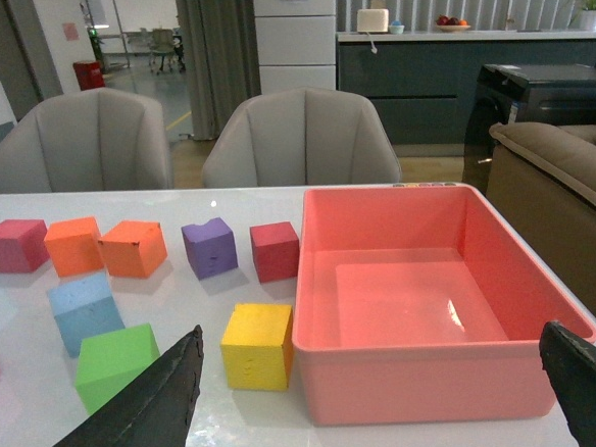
To center on the block near x=256, y=341, the arm must translate left.
The approach depth from the fingertips to the block near x=256, y=341 is about 20.7 cm.
Measured left/right from the fingertips, the salmon bin near x=427, y=303 sits 12.6 cm right.
The forward offset of the salmon bin near x=427, y=303 from the gripper's fingertips along the tool axis is 33.9 cm.
